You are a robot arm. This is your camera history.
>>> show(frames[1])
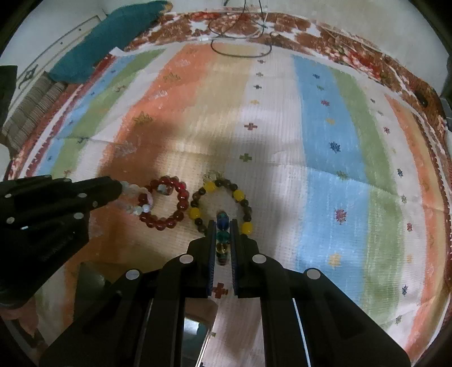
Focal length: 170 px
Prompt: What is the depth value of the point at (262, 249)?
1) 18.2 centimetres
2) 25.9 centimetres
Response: 1) 18.2 centimetres

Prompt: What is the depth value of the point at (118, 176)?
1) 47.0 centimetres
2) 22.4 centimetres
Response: 2) 22.4 centimetres

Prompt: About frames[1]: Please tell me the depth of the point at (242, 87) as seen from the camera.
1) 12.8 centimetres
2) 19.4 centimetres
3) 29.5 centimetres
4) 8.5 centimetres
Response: 3) 29.5 centimetres

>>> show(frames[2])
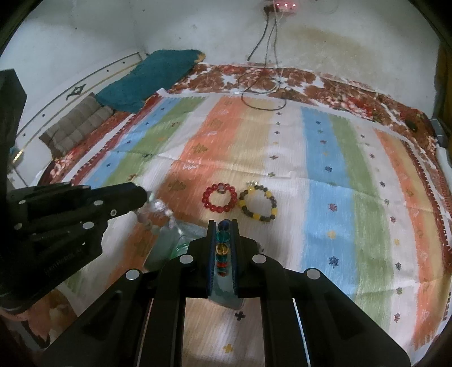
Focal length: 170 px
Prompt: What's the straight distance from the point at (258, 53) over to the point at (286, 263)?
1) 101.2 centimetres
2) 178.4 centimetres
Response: 1) 101.2 centimetres

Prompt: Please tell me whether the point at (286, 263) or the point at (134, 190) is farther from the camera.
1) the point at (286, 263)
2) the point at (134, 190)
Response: 1) the point at (286, 263)

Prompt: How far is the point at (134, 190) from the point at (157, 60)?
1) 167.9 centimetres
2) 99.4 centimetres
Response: 2) 99.4 centimetres

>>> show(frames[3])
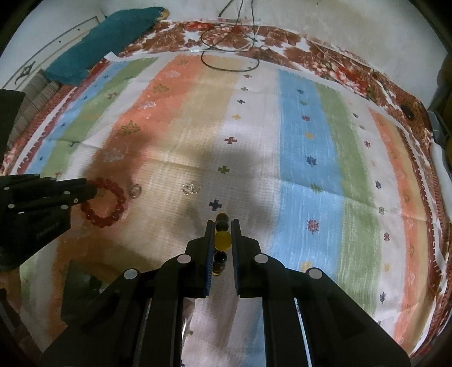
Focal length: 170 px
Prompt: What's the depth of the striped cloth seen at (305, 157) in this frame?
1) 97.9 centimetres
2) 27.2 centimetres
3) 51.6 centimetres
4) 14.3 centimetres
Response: 2) 27.2 centimetres

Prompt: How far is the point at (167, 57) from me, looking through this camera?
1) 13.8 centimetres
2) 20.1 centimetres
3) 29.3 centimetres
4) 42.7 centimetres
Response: 4) 42.7 centimetres

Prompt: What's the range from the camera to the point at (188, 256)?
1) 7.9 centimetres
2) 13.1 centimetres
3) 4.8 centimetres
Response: 1) 7.9 centimetres

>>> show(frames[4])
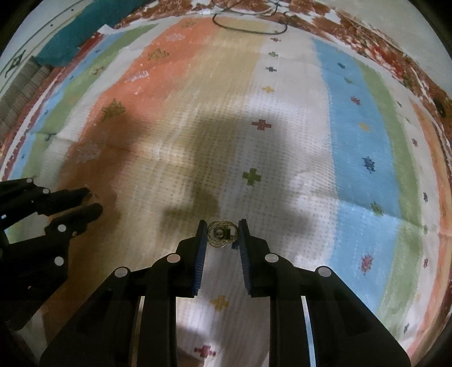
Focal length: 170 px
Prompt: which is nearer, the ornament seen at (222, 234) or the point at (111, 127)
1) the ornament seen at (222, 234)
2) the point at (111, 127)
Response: 1) the ornament seen at (222, 234)

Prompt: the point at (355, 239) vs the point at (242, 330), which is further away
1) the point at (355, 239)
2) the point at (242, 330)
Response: 1) the point at (355, 239)

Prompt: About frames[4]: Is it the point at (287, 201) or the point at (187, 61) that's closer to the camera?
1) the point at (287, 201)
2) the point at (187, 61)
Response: 1) the point at (287, 201)

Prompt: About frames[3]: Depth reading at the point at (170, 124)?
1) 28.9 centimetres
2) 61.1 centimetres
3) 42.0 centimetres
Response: 1) 28.9 centimetres

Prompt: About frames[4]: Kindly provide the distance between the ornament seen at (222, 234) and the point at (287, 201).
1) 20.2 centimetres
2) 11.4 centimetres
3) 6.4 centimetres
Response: 3) 6.4 centimetres

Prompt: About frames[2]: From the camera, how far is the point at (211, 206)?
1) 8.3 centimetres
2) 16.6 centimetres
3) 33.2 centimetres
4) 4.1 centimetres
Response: 3) 33.2 centimetres

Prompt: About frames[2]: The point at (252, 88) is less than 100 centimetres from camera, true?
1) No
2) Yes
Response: 2) Yes

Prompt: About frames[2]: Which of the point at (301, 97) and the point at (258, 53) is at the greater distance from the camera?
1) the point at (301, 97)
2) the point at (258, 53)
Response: 2) the point at (258, 53)

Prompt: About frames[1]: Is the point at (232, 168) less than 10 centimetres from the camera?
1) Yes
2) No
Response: 2) No

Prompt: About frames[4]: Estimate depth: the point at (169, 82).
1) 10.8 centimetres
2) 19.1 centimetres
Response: 2) 19.1 centimetres

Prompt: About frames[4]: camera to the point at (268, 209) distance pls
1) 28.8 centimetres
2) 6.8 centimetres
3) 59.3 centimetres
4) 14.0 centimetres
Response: 4) 14.0 centimetres

